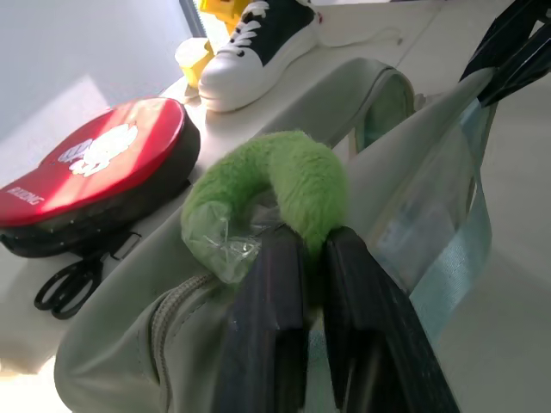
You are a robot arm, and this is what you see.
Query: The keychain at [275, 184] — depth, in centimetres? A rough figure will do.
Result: 10
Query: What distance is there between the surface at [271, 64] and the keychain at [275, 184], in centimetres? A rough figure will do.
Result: 45
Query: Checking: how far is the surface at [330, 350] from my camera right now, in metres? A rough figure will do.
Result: 0.07
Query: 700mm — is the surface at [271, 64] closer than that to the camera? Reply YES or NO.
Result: YES.
